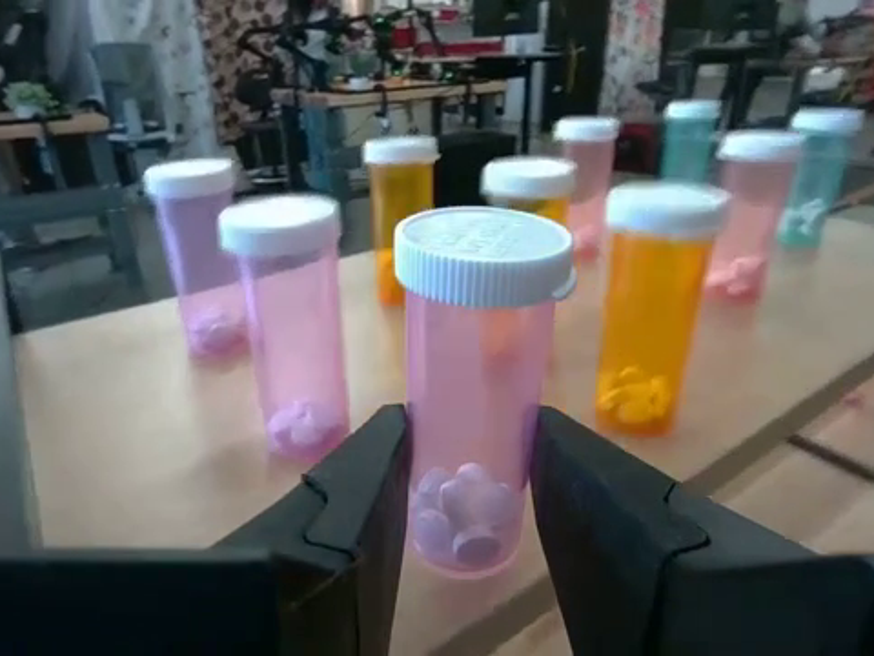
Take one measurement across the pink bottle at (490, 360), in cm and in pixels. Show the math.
True span ≈ 6.4 cm
Endpoints: (482, 207), (501, 567)
Span in the image = sqrt((501 - 482)^2 + (567 - 207)^2) = 361 px
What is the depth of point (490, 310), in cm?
8.6
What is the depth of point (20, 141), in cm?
245.3
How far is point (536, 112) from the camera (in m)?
4.413
